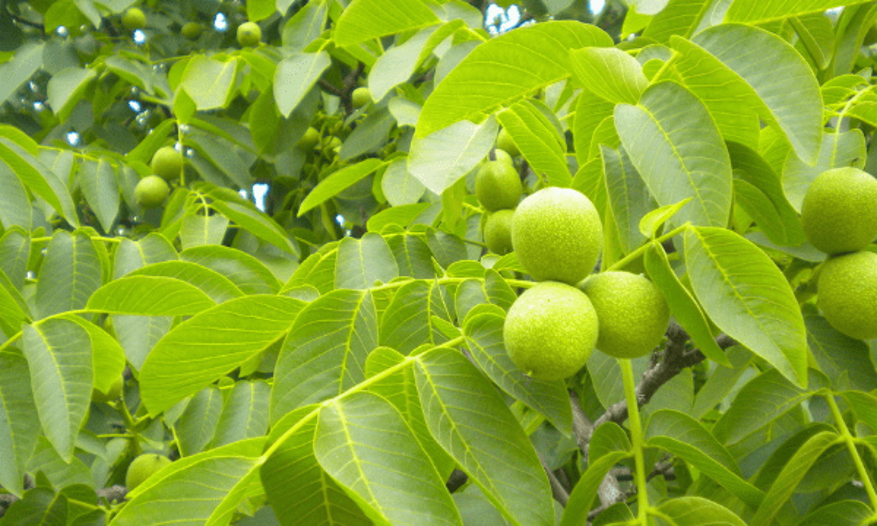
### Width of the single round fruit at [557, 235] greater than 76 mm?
no

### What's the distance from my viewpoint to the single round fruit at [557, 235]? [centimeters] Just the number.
53

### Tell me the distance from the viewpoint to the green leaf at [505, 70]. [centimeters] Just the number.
58

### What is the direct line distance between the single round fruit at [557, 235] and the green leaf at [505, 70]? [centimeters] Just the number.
10

